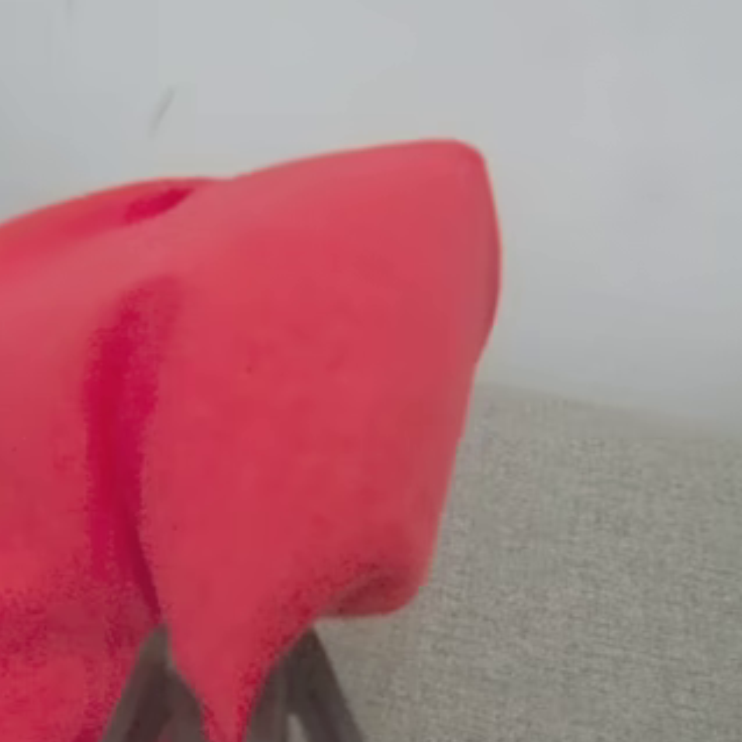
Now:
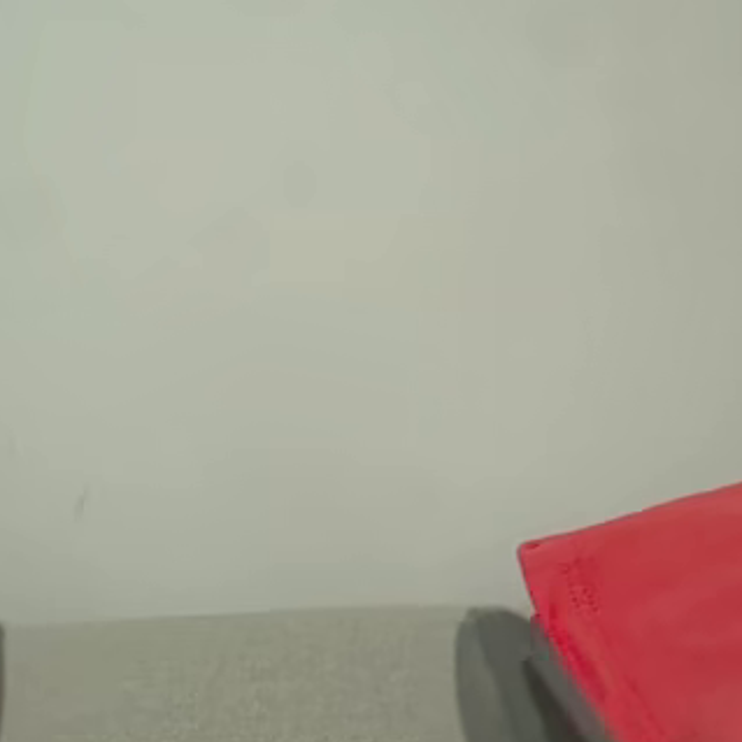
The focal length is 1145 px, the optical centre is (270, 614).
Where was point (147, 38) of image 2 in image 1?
out of view
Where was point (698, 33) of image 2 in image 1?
out of view
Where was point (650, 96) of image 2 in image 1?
out of view
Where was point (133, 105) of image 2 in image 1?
out of view
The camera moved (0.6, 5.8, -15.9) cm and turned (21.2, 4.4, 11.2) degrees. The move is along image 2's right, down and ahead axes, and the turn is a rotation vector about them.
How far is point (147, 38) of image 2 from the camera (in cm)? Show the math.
In image 1: out of view, so can't triangulate
Depth ≈ 51.8 cm
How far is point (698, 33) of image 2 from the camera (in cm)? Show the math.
In image 1: out of view, so can't triangulate
Depth ≈ 50.4 cm
